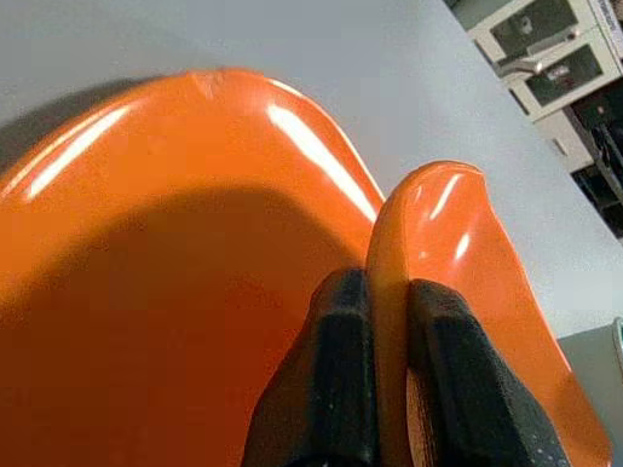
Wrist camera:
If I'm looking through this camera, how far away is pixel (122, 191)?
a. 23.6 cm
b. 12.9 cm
b
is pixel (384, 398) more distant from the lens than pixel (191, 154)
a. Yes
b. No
b
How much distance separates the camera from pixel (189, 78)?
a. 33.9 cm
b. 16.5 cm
b
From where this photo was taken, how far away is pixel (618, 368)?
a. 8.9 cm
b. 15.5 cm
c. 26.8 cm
c
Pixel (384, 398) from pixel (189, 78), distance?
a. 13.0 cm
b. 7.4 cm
a
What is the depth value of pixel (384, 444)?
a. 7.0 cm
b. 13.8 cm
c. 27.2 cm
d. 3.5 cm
a
